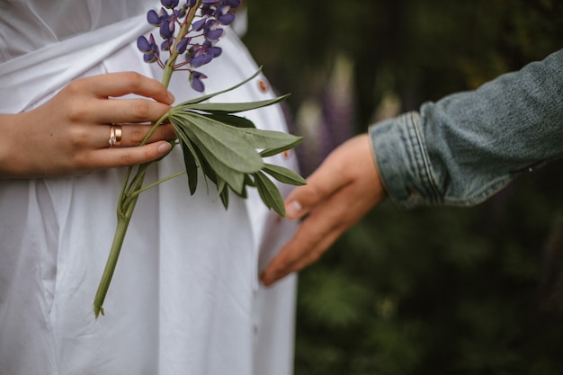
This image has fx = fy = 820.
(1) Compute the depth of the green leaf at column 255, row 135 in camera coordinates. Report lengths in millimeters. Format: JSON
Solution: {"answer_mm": 634}
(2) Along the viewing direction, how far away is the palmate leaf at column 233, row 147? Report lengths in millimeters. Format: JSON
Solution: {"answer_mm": 606}
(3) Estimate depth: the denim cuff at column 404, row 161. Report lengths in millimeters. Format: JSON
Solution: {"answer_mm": 794}
